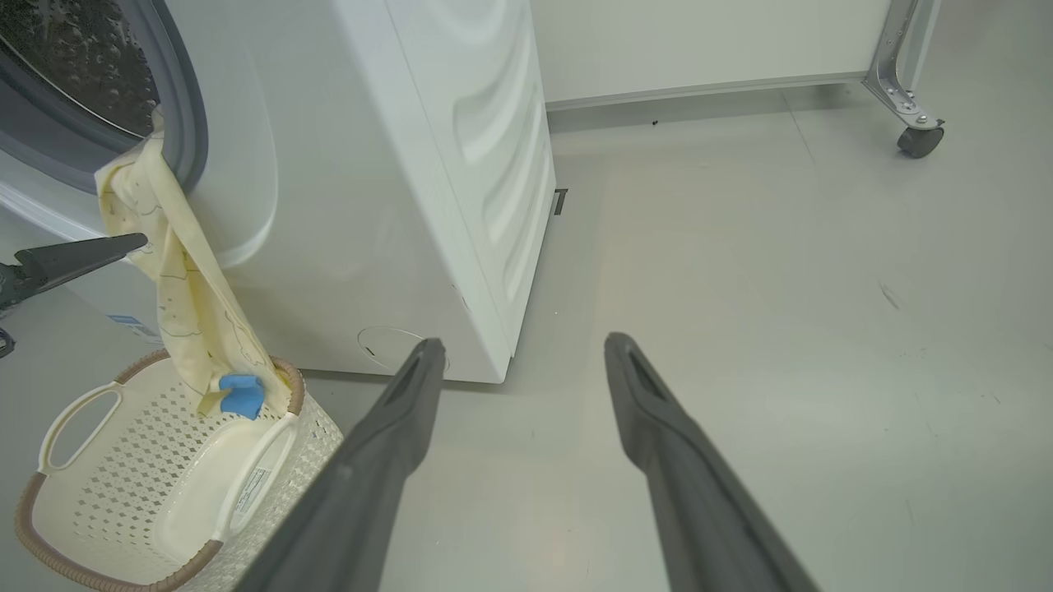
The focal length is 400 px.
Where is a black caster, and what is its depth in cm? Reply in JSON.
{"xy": [920, 142], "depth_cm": 65.6}
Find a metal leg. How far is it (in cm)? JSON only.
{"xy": [902, 104], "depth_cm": 68.5}
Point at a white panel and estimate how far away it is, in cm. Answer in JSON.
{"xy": [698, 42], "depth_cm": 75.6}
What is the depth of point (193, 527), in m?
0.470
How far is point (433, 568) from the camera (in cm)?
39.9
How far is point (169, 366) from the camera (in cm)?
49.4
